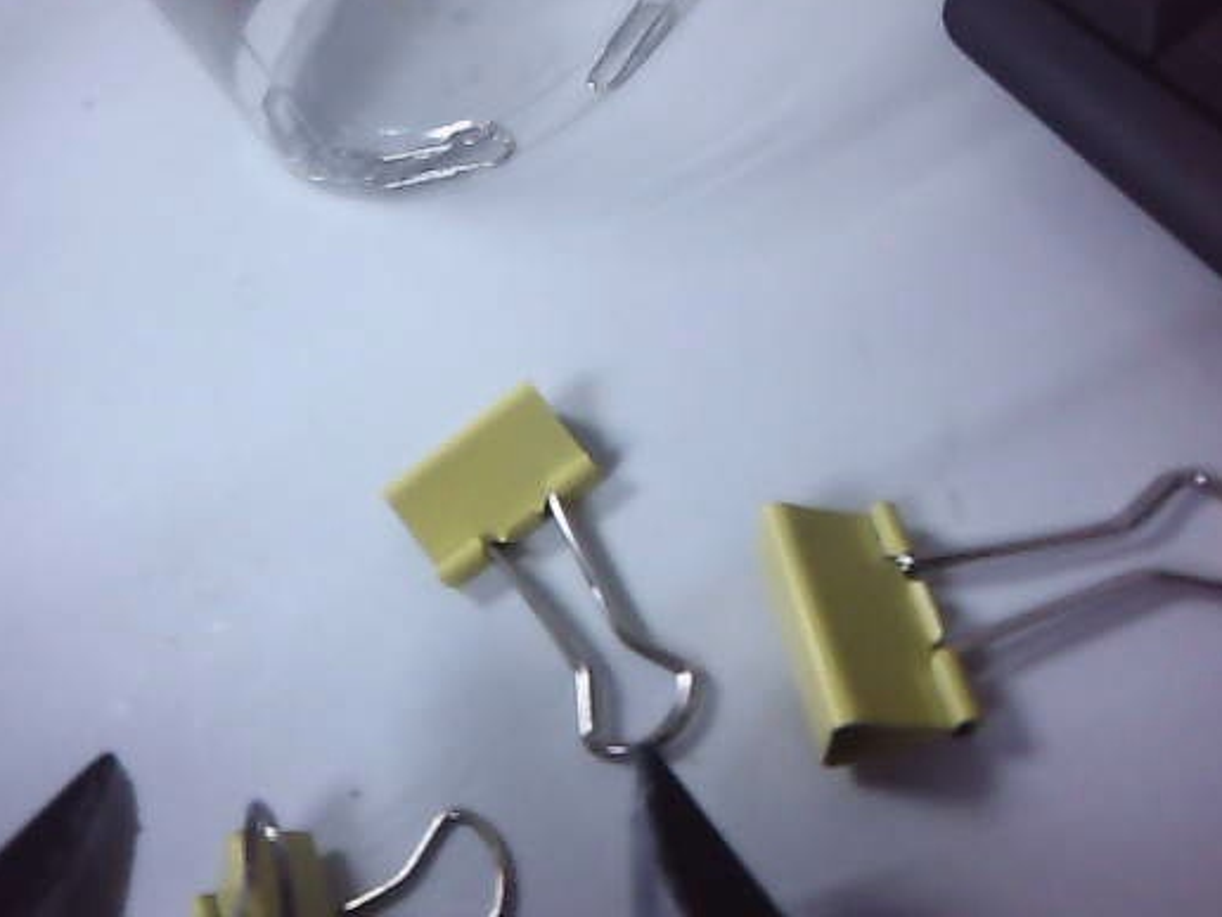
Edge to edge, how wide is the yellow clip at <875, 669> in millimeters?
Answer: 16 mm
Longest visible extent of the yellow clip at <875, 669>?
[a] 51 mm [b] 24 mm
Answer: [b] 24 mm
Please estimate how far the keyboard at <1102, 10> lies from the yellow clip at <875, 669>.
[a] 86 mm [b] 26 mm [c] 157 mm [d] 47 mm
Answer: [a] 86 mm
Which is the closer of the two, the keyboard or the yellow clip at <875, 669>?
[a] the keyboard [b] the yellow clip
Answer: [b] the yellow clip
